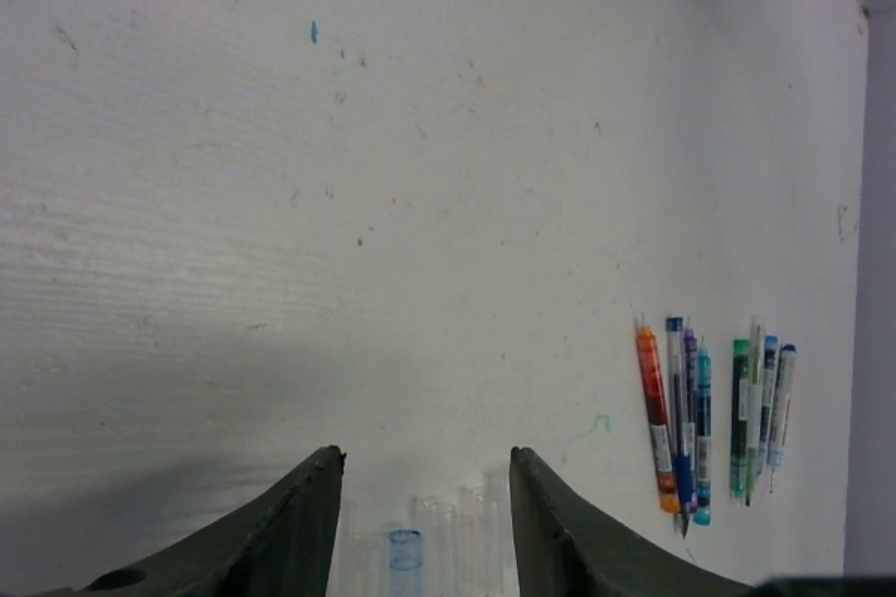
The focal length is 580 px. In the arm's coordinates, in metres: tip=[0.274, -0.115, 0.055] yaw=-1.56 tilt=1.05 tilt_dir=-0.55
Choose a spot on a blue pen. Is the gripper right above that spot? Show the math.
Blue pen: pixel (704, 370)
Where the gripper would land: (329, 435)
Offset right in the image ≈ 0.271 m
Offset up in the image ≈ 0.016 m
Image right, in the arm's axes = (cos(yaw), sin(yaw)) = (cos(-1.56), sin(-1.56)) = (0.011, -1.000)
Image up, in the arm's axes = (-sin(yaw), cos(yaw)) = (1.000, 0.011)
Move = offset right × image right + offset up × image up = 0.271 × (0.011, -1.000) + 0.016 × (1.000, 0.011) = (0.019, -0.271) m
Target = tip + move = (0.274, -0.115) + (0.019, -0.271) = (0.293, -0.386) m
Length of the move = √(0.019² + (-0.271)²) = 0.272 m
Lined up (within 0.02 m)? 0.272 ≥ 0.02, so no
